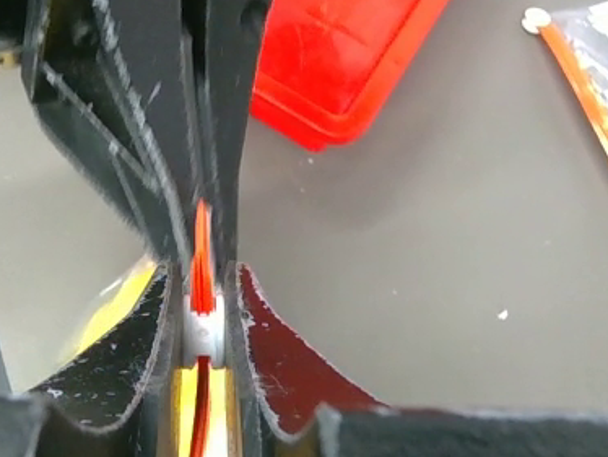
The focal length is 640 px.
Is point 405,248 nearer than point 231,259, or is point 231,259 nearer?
point 231,259

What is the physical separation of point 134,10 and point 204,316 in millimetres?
65

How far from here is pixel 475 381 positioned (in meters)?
0.412

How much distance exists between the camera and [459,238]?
432 millimetres

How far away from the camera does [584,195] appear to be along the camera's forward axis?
451 millimetres

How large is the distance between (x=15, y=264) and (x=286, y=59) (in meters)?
0.227

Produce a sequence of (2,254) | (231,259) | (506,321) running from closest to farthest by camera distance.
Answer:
(231,259) < (2,254) < (506,321)

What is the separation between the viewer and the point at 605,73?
1.471ft

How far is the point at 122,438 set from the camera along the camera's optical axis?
5.2 centimetres

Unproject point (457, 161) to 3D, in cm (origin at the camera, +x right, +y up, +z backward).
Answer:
(10.2, 4.6, -44.4)

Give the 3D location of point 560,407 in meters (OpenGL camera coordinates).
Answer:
(0.154, -0.108, -0.415)

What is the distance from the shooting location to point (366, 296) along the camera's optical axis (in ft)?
1.357

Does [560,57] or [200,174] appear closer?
[200,174]

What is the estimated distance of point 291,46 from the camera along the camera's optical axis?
44.3 centimetres

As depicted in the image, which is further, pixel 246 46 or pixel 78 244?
pixel 78 244

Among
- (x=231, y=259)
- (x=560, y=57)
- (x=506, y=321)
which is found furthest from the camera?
(x=560, y=57)

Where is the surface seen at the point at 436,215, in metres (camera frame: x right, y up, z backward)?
(0.086, 0.009, -0.433)

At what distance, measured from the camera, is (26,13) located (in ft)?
0.535

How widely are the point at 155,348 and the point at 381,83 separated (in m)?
0.290

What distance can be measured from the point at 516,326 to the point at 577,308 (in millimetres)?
43

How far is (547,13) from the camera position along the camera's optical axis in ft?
1.570

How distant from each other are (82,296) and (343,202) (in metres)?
0.179

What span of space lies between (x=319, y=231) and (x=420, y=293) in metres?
0.074
